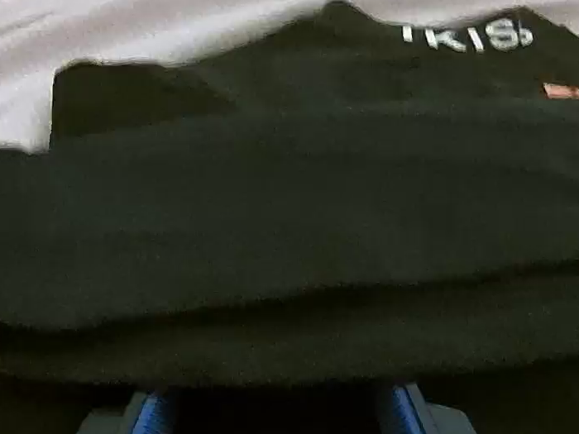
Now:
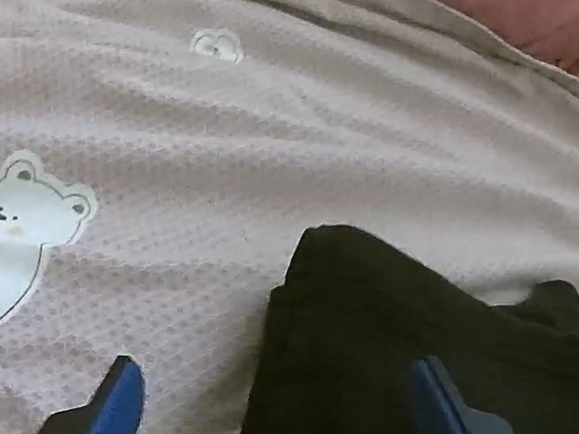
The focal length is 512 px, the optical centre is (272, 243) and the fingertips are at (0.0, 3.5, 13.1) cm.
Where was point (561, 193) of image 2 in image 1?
out of view
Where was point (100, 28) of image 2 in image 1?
out of view
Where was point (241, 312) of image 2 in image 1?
[43, 110]
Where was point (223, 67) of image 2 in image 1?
out of view
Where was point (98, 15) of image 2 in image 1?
out of view
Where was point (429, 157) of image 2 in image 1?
out of view
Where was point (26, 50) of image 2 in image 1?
out of view
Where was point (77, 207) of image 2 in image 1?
out of view
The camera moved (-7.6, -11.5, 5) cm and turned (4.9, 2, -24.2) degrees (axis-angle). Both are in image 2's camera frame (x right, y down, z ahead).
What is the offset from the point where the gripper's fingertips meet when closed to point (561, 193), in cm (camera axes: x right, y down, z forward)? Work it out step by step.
Match in image 1: out of view, so can't triangulate
Estimated depth: about 30.3 cm
Right of the camera: about 19.4 cm
Down from the camera: about -3.3 cm
From the fingertips = (right, down, depth) - fingertips = (19.4, -3.3, 30.3) - (0.0, 3.5, 13.1) = (19.4, -6.8, 17.2) cm
Is that point where the fingertips would close? no
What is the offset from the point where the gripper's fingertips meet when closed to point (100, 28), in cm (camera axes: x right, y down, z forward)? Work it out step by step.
Match in image 1: out of view, so can't triangulate
Estimated depth: about 27.4 cm
Right of the camera: about -10.2 cm
Down from the camera: about -12.8 cm
From the fingertips = (right, down, depth) - fingertips = (-10.2, -12.8, 27.4) - (0.0, 3.5, 13.1) = (-10.2, -16.3, 14.3) cm
Is that point where the fingertips would close? no
